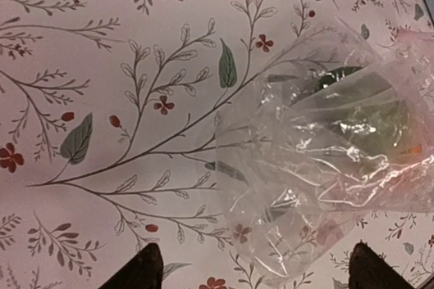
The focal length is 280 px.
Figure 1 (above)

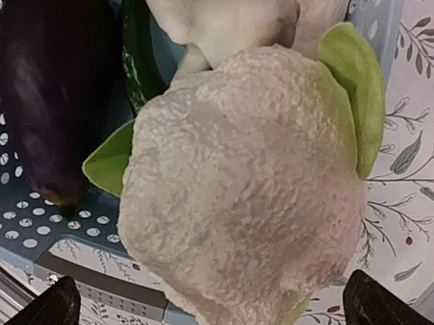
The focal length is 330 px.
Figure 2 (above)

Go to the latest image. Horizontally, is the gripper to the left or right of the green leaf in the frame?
Left.
